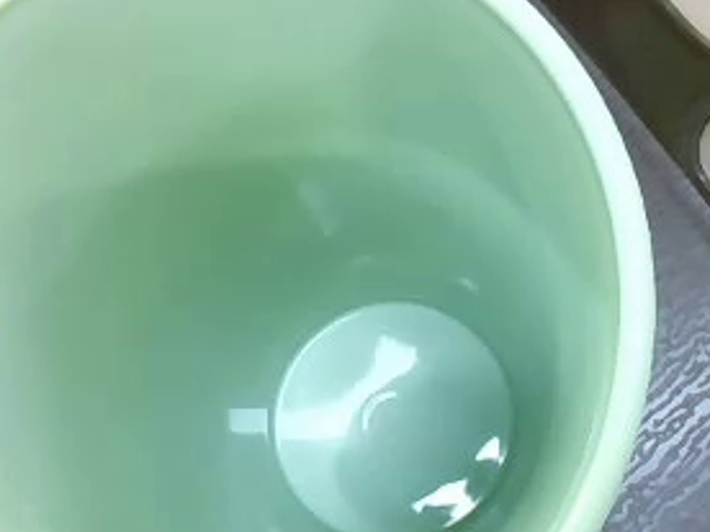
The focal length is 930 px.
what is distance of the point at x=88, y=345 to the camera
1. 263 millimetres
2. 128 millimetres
2. 128 millimetres
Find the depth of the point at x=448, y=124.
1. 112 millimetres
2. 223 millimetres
1. 112 millimetres
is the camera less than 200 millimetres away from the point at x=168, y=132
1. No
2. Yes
2. Yes
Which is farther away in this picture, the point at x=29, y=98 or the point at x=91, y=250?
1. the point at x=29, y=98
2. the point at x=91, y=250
2. the point at x=91, y=250
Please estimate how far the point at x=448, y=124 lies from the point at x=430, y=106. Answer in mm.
3 millimetres
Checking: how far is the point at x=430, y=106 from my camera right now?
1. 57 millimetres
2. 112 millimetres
2. 112 millimetres
